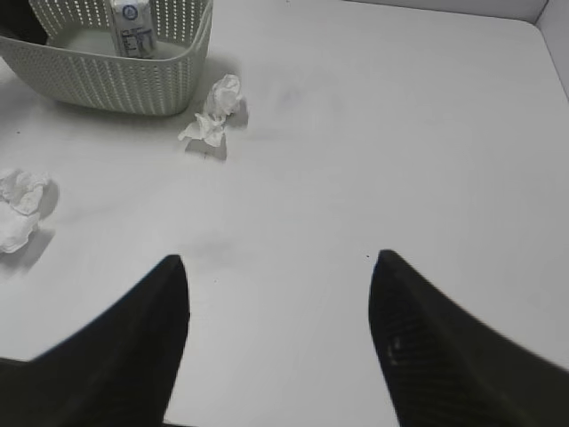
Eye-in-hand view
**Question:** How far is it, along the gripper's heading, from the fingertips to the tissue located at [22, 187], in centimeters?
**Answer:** 26.4

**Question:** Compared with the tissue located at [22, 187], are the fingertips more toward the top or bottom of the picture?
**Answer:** bottom

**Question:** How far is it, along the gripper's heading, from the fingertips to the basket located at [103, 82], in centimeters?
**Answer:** 33.7

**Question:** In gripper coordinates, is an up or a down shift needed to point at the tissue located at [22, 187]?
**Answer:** down

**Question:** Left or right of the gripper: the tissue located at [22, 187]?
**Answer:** left

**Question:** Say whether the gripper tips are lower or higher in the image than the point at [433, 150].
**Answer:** lower

